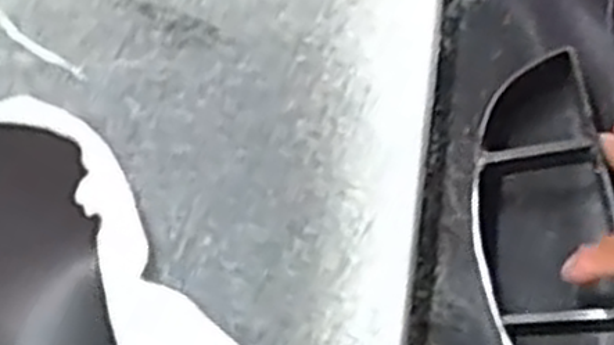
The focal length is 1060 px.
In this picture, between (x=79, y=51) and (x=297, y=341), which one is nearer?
(x=297, y=341)

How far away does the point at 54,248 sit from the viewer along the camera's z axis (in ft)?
1.540

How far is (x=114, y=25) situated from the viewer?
0.535 meters

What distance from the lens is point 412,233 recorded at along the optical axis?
467 millimetres

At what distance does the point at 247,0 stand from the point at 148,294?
0.158 m

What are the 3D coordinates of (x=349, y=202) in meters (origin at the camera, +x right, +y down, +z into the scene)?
(0.019, 0.014, 0.476)

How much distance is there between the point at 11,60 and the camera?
1.749 feet

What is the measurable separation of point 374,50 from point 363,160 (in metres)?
0.059

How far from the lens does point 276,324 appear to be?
0.452 meters

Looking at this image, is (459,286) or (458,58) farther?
(458,58)

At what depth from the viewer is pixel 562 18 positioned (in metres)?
0.546

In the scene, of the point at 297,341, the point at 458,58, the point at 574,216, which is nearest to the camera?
the point at 297,341

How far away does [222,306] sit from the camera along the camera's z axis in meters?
0.459

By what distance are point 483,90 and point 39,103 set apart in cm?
21.3

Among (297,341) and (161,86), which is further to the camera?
(161,86)

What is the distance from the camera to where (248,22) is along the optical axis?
528 mm

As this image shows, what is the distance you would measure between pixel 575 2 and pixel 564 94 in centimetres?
5.6

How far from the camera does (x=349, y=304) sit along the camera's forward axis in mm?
453

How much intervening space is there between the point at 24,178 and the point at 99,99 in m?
0.050

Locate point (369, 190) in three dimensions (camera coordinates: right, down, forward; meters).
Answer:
(0.028, 0.008, 0.478)

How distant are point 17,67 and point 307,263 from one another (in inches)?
6.96

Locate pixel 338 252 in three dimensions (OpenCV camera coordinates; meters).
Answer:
(0.014, 0.035, 0.466)

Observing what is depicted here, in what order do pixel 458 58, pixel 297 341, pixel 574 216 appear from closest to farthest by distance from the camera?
pixel 297 341 < pixel 574 216 < pixel 458 58
